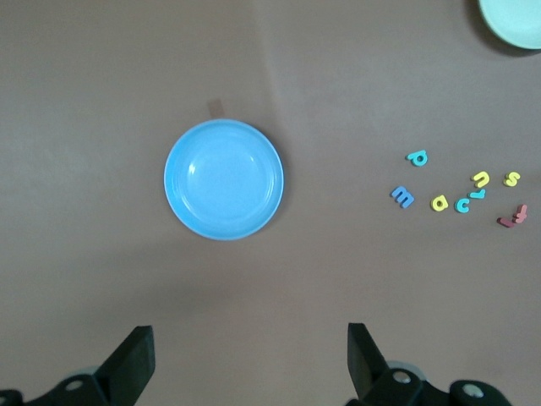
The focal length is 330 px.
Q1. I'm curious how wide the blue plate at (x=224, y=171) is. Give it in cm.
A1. I'd estimate 19.9 cm.

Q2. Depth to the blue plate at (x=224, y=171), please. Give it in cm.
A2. Maybe 55.8 cm.

